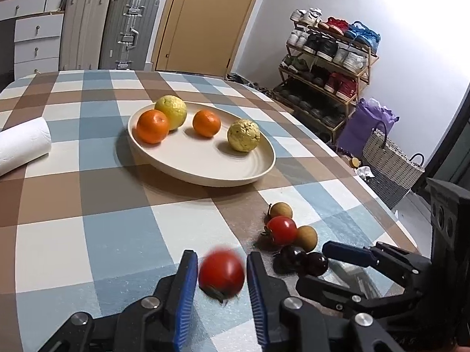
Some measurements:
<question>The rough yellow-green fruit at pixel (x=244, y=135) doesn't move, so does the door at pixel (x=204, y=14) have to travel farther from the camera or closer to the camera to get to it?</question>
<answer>closer</answer>
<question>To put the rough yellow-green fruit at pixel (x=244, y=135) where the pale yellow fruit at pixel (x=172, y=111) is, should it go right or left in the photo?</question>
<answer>left</answer>
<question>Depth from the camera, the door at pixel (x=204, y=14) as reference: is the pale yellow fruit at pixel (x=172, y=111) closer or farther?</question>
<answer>closer</answer>
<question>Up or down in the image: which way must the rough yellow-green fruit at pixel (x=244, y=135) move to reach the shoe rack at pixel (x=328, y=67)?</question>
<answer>up</answer>
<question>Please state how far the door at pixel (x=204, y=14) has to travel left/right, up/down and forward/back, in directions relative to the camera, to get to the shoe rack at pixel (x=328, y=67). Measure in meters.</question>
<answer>right: 1.16 / down: 0.97 / back: 0.40</answer>
